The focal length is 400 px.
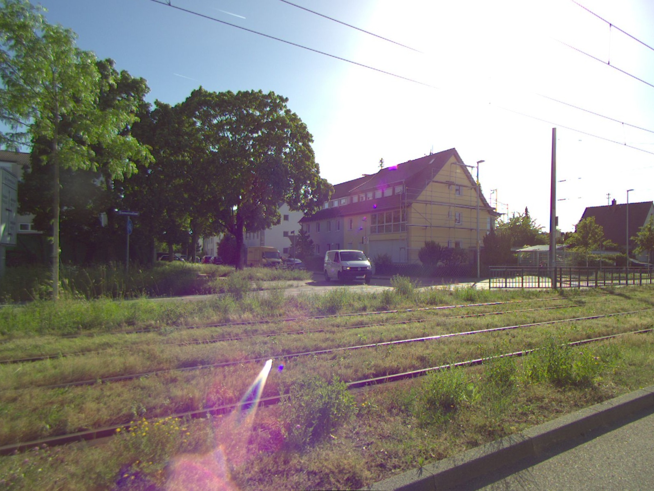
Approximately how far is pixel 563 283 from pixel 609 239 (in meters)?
44.3

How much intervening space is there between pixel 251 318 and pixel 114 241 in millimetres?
20277

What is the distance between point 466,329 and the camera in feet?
25.1

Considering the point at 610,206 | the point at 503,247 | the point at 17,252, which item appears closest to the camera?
the point at 17,252

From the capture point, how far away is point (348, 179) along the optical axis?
55.0 metres

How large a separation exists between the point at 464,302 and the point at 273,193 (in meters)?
15.1

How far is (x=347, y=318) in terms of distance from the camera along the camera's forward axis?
28.4 feet

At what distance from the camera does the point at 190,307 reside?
8.82 metres

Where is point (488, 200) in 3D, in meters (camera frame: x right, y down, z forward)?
(16.95, -4.50, 41.51)

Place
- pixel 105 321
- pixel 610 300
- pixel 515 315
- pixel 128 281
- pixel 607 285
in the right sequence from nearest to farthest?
pixel 105 321 → pixel 515 315 → pixel 610 300 → pixel 128 281 → pixel 607 285

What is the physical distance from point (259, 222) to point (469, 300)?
14544 millimetres

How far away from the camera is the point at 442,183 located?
1534 inches

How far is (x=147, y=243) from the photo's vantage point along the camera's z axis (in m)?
23.2

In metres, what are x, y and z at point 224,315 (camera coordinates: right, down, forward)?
(-2.23, 1.47, 8.85)

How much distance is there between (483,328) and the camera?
726cm

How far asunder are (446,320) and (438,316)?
0.65ft

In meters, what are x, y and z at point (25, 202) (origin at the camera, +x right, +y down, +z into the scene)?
(-14.15, -1.92, 19.58)

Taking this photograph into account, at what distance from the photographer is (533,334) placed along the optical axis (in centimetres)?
695

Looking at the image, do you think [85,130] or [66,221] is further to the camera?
[66,221]

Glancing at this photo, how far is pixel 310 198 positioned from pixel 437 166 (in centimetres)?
1512

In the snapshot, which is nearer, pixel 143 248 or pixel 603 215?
pixel 143 248

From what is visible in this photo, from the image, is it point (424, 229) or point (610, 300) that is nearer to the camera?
point (610, 300)

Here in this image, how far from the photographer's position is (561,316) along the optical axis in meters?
8.74
